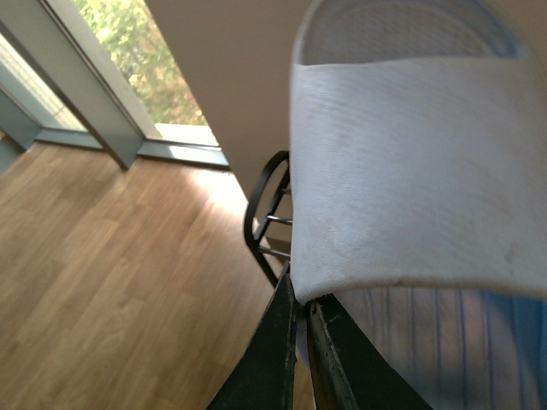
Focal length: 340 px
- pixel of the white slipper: (x=410, y=162)
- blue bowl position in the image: Blue bowl not visible
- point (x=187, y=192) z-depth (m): 1.403
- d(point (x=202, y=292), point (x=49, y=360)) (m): 0.520
